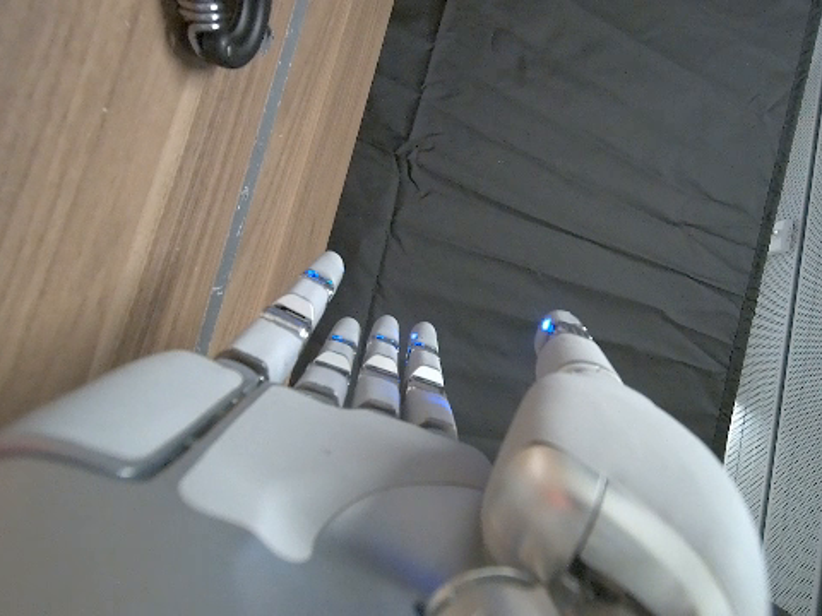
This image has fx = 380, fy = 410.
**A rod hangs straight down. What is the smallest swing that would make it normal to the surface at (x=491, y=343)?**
roughly 81°

